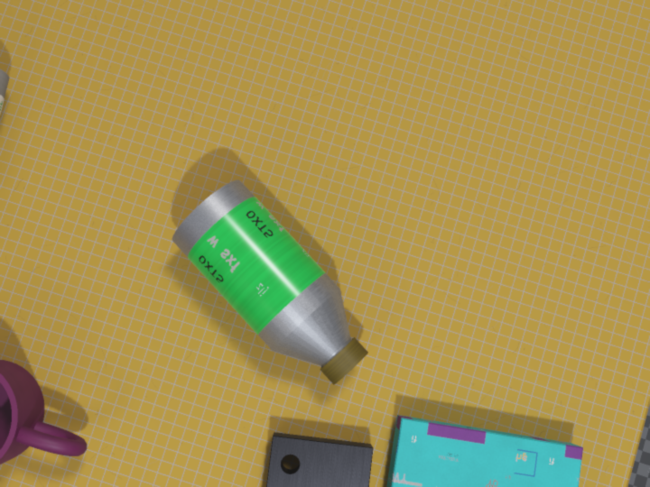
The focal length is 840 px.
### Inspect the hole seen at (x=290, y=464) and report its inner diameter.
approx. 1.2 cm

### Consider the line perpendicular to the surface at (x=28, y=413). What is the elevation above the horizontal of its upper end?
approx. 2 degrees

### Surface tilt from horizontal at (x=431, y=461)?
approx. 0 degrees

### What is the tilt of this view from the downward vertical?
approx. 7 degrees

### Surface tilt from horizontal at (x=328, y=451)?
approx. 0 degrees

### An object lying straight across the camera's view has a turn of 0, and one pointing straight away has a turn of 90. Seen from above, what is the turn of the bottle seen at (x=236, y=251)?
approx. 47 degrees

